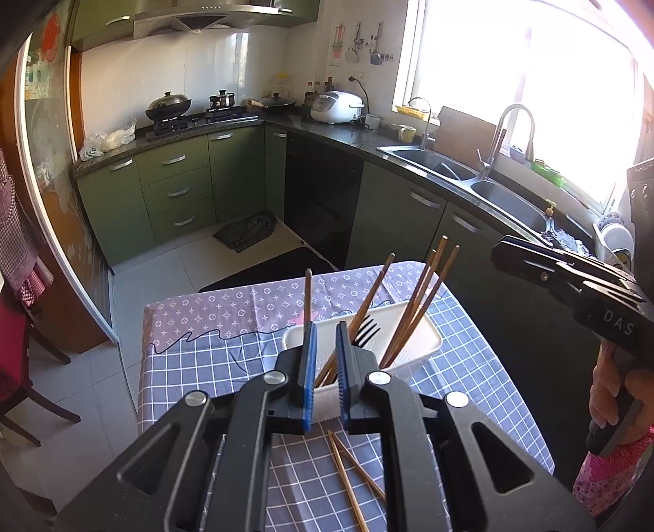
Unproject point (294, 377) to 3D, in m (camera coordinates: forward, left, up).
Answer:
(0.083, 0.011, -0.039)

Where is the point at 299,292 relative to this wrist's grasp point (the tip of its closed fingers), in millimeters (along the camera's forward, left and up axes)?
(326, 47, -10)

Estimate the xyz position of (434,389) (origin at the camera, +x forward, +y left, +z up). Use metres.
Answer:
(0.331, -0.170, -0.188)

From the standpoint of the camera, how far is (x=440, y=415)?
6.4cm

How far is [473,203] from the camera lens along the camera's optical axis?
692 millimetres

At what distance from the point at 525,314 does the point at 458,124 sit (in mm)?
1000

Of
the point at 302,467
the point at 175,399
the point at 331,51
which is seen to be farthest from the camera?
the point at 331,51

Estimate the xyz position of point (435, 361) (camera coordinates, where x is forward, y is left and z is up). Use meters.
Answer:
(0.370, -0.185, -0.155)

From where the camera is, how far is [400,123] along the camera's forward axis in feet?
4.36

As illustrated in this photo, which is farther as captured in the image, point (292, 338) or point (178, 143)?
point (178, 143)

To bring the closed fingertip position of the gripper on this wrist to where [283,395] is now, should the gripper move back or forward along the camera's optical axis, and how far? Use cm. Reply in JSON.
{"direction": "back", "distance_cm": 5.6}

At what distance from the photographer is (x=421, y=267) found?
54.9 centimetres

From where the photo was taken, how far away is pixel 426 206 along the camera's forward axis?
84.4 cm

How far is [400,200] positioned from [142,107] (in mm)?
1848

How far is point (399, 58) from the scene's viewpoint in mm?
1087

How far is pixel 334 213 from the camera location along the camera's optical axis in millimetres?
1288

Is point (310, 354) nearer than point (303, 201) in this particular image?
Yes

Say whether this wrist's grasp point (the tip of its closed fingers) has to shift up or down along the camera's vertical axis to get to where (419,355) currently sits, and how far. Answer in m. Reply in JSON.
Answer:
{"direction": "down", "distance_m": 0.048}

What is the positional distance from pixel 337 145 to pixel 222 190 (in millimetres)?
919

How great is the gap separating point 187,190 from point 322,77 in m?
1.27

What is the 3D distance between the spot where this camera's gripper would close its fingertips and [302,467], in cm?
23.9

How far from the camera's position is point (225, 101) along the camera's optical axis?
4.515 feet

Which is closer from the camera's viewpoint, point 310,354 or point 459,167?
point 310,354

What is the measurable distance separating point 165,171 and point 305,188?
0.88 m

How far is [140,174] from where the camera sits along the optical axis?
1.10 metres

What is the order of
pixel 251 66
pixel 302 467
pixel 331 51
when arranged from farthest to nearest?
pixel 251 66 > pixel 331 51 > pixel 302 467
